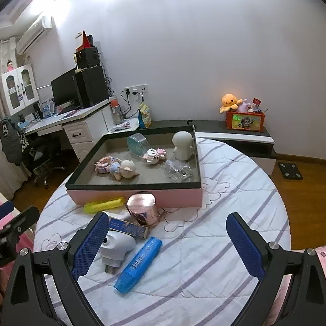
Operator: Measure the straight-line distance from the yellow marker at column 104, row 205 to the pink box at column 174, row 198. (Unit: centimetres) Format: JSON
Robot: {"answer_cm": 12.8}
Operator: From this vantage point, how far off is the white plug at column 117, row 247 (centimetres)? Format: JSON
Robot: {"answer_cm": 17.8}
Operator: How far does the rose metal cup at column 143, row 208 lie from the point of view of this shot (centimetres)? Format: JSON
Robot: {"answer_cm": 22.5}
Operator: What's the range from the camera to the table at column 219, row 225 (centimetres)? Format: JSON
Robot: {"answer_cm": 22.3}
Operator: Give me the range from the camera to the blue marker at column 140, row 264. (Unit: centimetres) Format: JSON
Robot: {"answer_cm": 17.9}
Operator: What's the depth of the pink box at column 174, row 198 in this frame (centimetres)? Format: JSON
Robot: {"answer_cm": 25.7}
